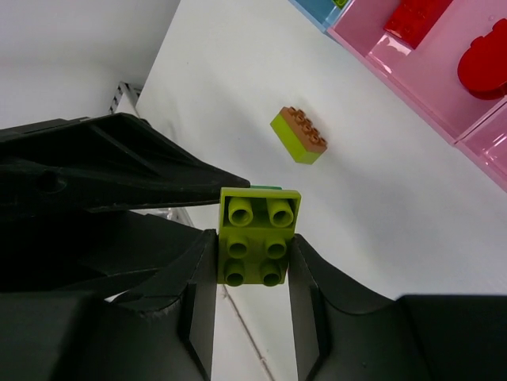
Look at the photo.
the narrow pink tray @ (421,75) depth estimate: 29 centimetres
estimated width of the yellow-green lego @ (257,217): 3 centimetres
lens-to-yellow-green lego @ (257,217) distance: 13 centimetres
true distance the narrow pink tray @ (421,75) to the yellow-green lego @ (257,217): 25 centimetres
